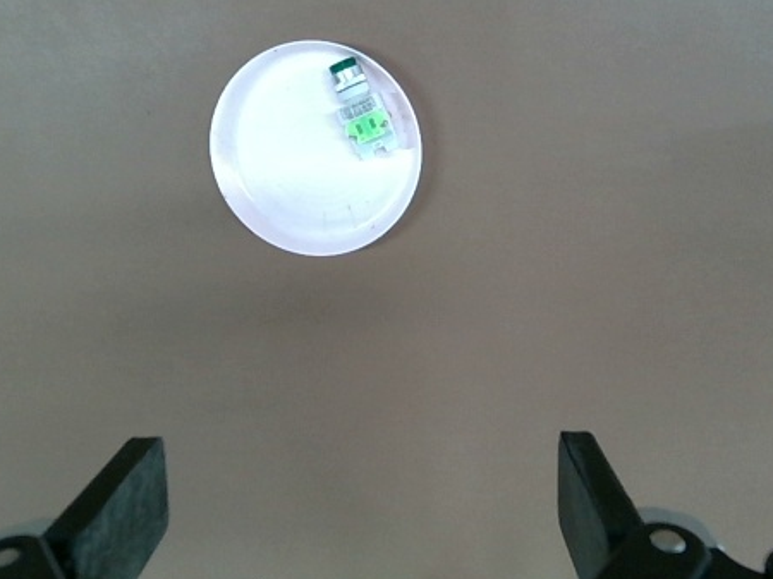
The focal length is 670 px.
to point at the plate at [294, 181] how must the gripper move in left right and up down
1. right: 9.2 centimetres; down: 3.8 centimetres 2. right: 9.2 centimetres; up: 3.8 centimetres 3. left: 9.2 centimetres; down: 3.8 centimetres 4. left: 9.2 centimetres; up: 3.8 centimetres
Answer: 4
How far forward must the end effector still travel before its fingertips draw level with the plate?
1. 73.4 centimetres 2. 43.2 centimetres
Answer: 2
